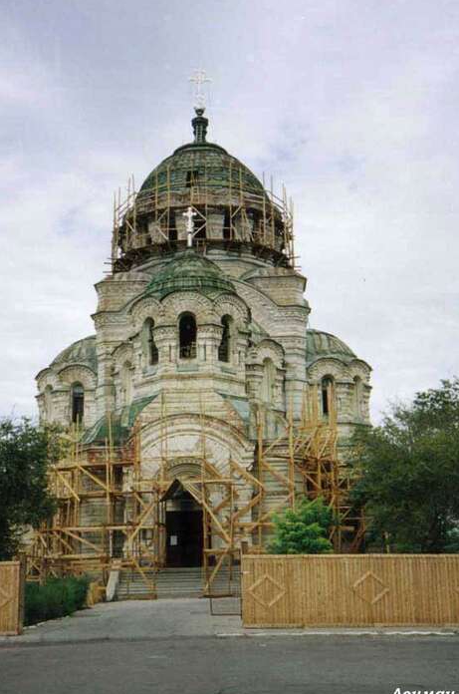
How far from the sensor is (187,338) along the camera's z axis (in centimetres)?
2950

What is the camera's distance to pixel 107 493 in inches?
1003

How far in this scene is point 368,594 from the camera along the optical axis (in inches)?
663

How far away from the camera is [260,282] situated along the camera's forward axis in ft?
115

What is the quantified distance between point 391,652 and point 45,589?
9937 millimetres

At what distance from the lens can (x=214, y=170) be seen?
126 ft

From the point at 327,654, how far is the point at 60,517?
53.7 ft

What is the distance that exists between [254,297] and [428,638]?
20657 mm

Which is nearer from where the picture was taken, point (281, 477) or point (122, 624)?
point (122, 624)

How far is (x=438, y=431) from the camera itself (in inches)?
975

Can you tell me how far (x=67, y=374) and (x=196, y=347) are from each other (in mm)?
9323

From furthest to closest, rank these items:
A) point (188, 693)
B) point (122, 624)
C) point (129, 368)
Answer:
1. point (129, 368)
2. point (122, 624)
3. point (188, 693)

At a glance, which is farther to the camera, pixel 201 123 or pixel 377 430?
pixel 201 123

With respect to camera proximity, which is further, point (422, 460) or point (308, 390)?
point (308, 390)

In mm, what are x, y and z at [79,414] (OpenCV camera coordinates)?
(-6101, 2727, 35830)

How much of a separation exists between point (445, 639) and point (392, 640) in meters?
0.93

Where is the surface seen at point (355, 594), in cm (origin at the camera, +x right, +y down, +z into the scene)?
(242, 473, 1684)

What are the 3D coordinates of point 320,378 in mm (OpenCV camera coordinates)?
(3658, 1266, 35643)

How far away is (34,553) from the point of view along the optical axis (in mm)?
28923

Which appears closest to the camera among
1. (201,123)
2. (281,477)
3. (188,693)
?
(188,693)

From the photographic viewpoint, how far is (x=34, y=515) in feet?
70.0

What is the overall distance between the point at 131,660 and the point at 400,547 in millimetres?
13902

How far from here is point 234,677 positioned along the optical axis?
35.1 feet
